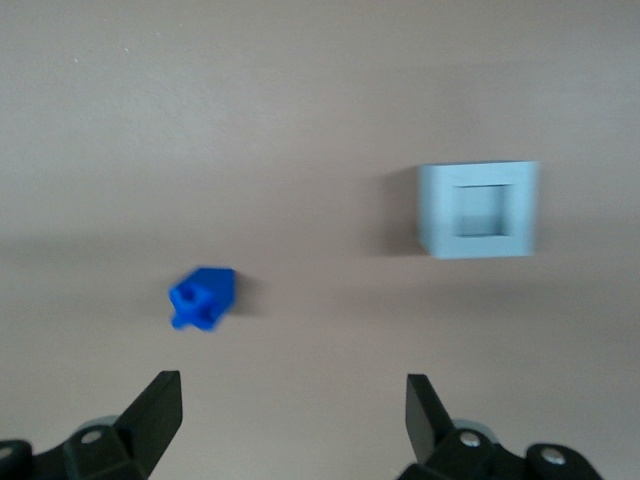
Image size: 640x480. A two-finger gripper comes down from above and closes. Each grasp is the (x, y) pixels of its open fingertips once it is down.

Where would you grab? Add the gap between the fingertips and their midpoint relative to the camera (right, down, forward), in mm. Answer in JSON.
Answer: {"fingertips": [[161, 285], [236, 315]], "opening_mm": 88, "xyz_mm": [-137, 65, 420]}

